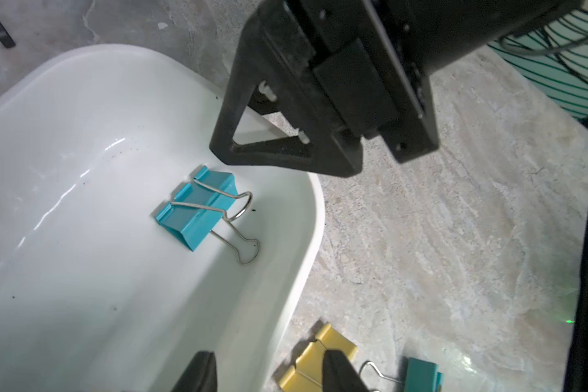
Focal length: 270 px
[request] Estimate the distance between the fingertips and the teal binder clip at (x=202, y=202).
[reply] 11.3 cm
